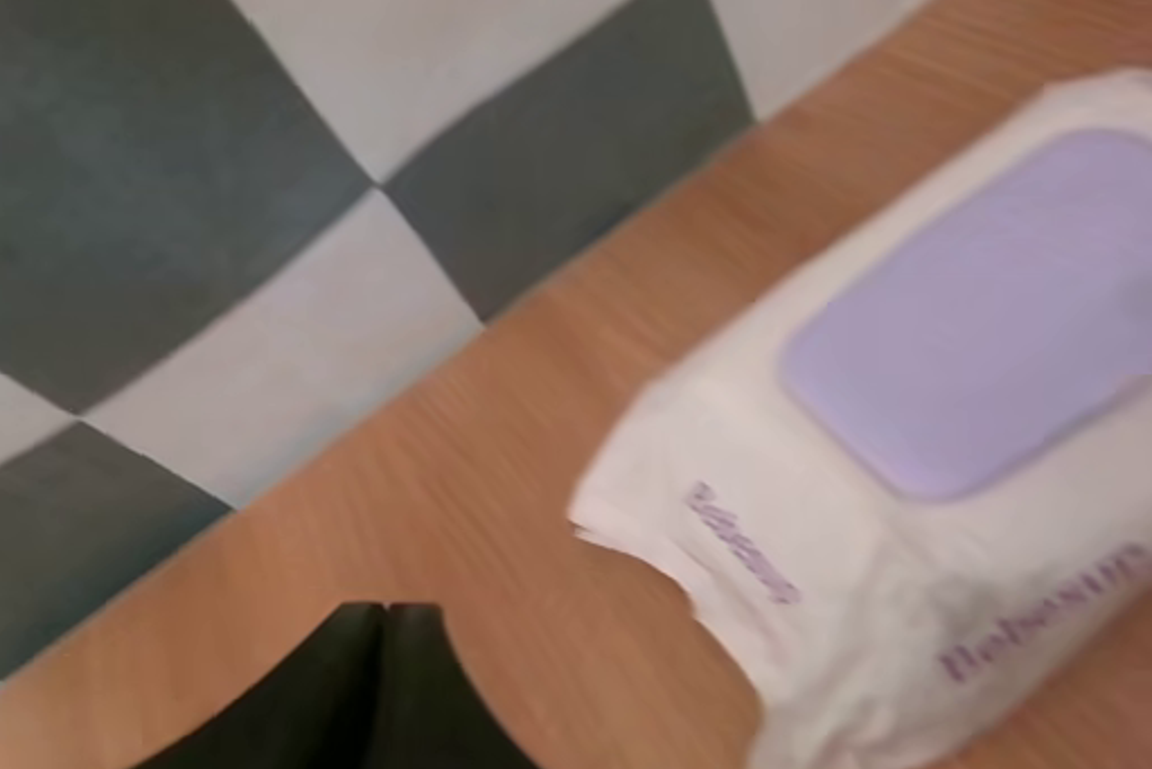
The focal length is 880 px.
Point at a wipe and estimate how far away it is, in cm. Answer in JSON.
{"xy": [900, 551], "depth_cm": 20.8}
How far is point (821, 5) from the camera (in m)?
0.375
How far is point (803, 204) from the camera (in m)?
0.368
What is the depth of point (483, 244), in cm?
38.9
